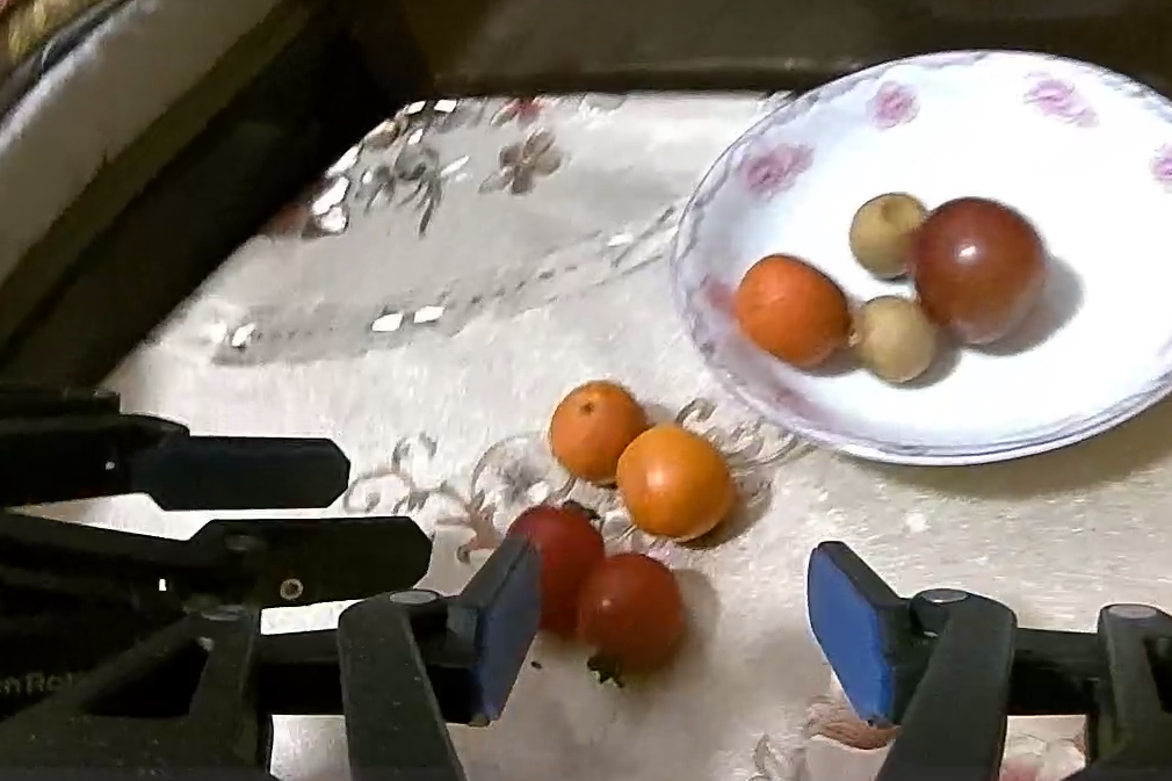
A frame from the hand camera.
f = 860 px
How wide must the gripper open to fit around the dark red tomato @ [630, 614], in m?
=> 0.028
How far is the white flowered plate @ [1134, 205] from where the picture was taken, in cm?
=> 25.8
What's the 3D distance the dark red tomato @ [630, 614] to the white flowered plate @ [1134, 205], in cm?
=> 20.8
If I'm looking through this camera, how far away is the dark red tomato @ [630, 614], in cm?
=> 20.9
